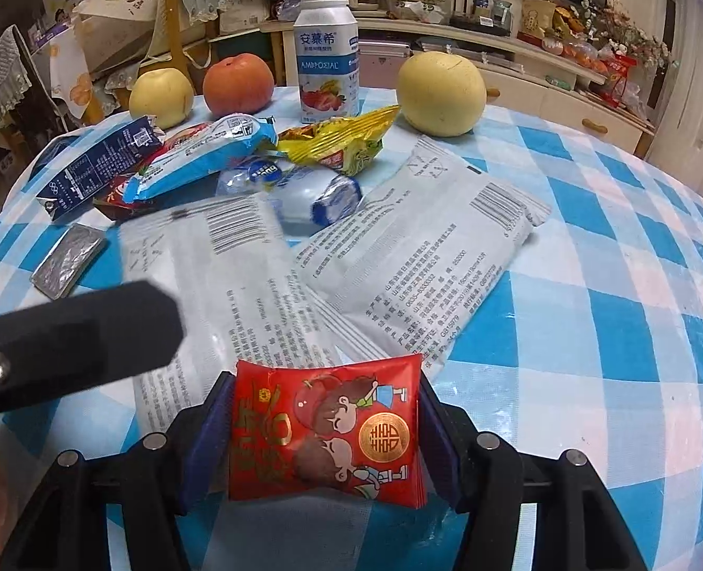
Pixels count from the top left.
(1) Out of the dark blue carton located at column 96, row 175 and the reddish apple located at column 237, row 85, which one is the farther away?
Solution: the reddish apple
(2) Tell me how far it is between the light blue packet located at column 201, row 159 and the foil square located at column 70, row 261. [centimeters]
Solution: 12.2 cm
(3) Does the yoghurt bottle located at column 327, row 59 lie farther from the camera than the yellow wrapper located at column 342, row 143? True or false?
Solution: true
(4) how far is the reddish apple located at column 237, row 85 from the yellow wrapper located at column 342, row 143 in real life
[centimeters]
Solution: 17.9 cm
